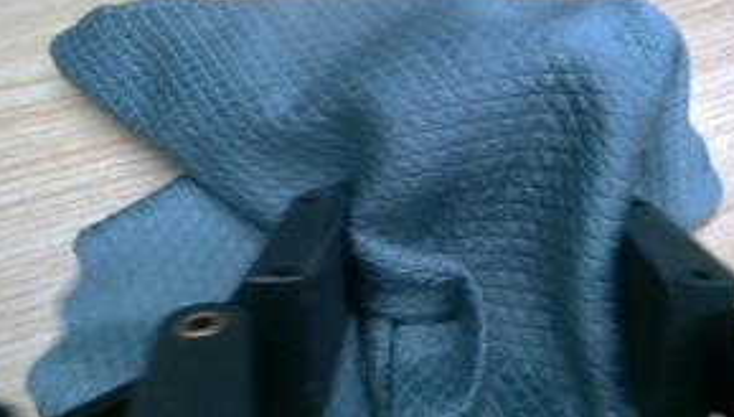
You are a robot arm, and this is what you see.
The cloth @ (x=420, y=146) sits 85 millimeters from the camera.
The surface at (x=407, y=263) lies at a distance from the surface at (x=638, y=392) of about 39 millimeters.
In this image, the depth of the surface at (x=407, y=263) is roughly 90 millimeters.
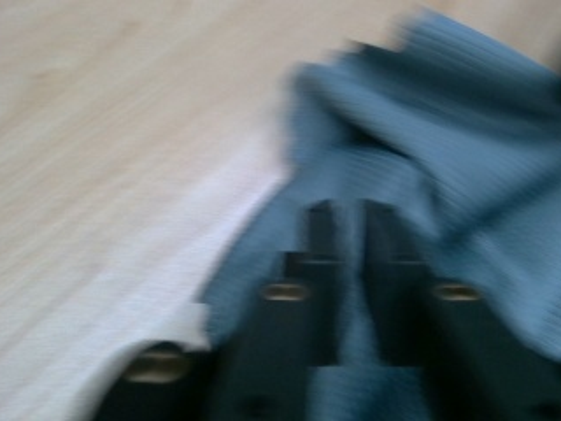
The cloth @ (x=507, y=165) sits 134 millimeters from the camera.
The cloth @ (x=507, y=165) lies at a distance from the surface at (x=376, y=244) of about 81 millimeters.
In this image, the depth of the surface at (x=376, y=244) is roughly 88 millimeters.
